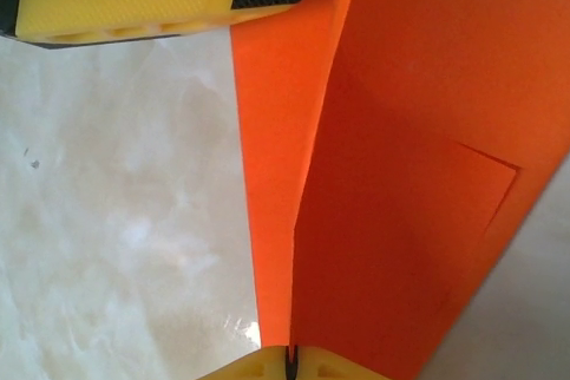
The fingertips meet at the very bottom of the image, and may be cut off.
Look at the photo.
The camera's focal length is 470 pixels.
The side offset from the fingertips to the orange sheet at (x=420, y=145) works out to 2.7 centimetres right.
According to the wrist camera, the orange sheet at (x=420, y=145) sits relative to the claw's center line at 4.0 centimetres up.
Looking down the gripper's axis, the fingertips are behind the orange sheet at (x=420, y=145) by 2.3 centimetres.
